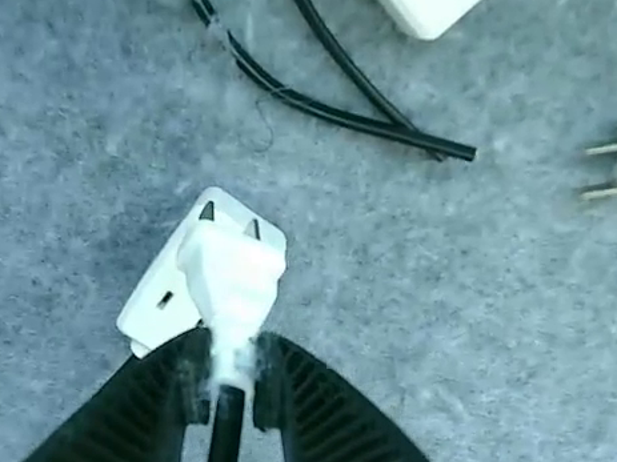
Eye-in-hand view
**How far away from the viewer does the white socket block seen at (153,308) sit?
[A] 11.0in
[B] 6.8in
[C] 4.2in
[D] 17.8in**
[B] 6.8in

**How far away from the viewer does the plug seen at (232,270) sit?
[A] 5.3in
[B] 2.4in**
[A] 5.3in

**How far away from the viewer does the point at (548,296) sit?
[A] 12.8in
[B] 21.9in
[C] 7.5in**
[C] 7.5in

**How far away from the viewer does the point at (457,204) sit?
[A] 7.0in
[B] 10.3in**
[A] 7.0in

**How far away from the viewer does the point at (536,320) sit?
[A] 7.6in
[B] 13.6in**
[A] 7.6in

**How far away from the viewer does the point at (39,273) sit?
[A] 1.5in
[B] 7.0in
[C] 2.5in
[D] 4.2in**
[B] 7.0in

